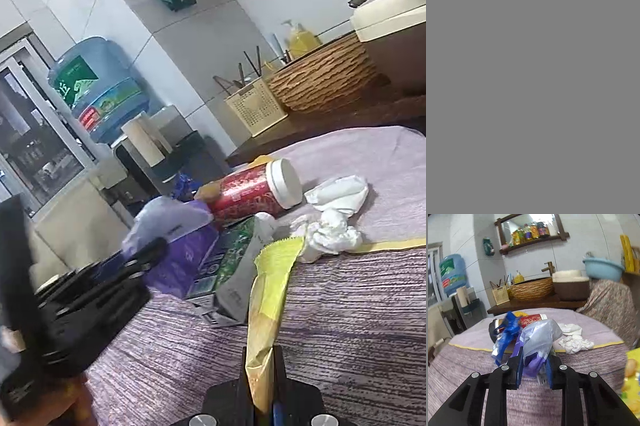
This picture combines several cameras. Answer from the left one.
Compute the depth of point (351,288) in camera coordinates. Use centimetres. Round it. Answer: 24
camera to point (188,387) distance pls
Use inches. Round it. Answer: 11
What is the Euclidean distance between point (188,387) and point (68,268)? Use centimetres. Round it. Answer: 115
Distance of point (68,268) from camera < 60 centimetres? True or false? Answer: false
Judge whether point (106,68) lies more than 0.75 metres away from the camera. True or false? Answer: true
